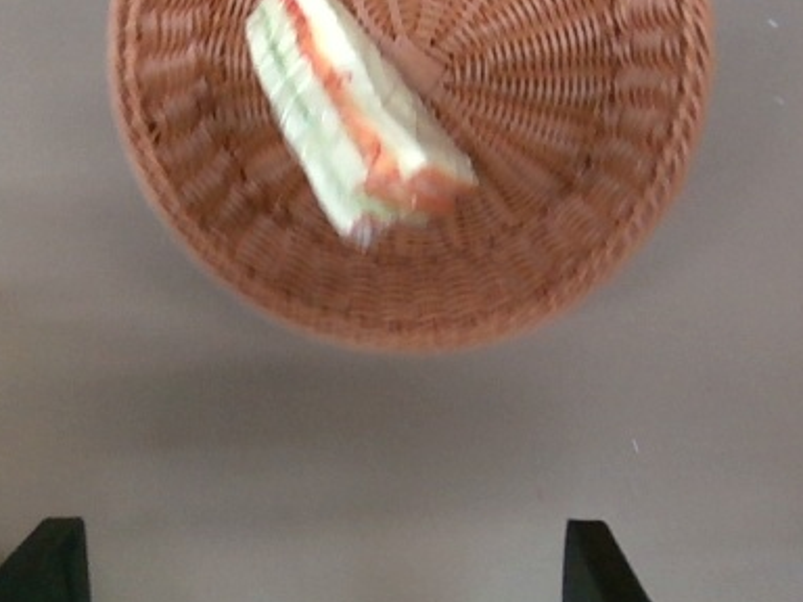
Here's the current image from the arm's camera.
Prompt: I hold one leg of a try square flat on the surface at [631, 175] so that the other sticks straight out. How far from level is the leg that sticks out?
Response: 32 deg

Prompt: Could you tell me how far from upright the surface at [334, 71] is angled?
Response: 43 deg

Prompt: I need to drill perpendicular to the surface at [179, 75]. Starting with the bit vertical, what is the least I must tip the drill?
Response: 56 deg

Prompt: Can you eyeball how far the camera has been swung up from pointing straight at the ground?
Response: 25 deg

